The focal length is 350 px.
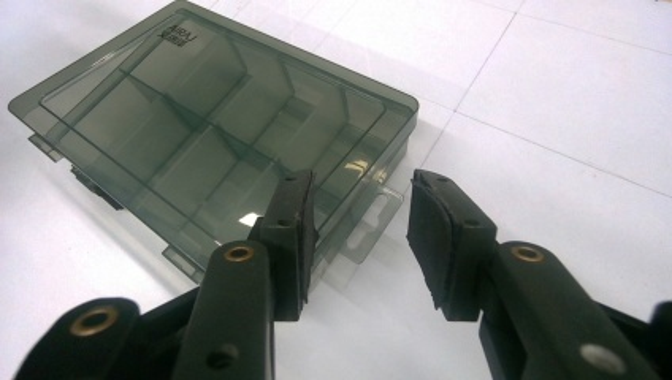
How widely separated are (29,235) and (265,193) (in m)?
0.184

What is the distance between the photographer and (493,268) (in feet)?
0.235

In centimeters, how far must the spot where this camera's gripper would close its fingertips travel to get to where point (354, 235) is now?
5.8

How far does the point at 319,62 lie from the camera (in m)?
0.205

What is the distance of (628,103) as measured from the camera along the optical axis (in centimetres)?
21.2

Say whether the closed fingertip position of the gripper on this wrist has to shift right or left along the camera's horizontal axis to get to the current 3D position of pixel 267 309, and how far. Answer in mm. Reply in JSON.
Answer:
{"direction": "left", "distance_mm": 20}

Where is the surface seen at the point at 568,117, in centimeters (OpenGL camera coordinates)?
(14.6, 4.5, -21.4)

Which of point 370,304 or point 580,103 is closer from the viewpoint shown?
point 370,304

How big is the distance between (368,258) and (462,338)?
6.2 centimetres

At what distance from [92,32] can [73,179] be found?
160mm

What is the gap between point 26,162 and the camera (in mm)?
266

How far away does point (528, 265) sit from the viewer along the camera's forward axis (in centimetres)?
6.7

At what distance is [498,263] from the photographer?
70 millimetres

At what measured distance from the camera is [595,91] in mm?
219

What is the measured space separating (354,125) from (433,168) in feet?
0.186

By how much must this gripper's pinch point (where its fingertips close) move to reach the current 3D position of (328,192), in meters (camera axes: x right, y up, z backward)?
(-0.012, 0.005, -0.053)

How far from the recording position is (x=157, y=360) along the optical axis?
0.197ft

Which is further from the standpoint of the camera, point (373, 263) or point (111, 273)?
point (111, 273)

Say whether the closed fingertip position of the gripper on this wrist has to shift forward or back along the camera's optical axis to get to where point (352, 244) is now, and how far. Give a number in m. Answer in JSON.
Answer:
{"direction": "forward", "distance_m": 0.054}

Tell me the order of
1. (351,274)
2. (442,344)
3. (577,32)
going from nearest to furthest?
(442,344)
(351,274)
(577,32)

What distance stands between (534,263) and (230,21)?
0.237 m

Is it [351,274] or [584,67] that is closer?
[351,274]

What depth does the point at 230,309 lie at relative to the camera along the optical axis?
5.8 centimetres

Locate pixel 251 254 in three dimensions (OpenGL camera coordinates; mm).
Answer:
(-18, -14, -73)

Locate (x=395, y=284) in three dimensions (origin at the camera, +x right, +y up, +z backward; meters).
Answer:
(0.033, -0.052, -0.189)

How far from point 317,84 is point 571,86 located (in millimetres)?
165

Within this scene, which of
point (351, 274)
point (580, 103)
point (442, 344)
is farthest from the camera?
point (580, 103)
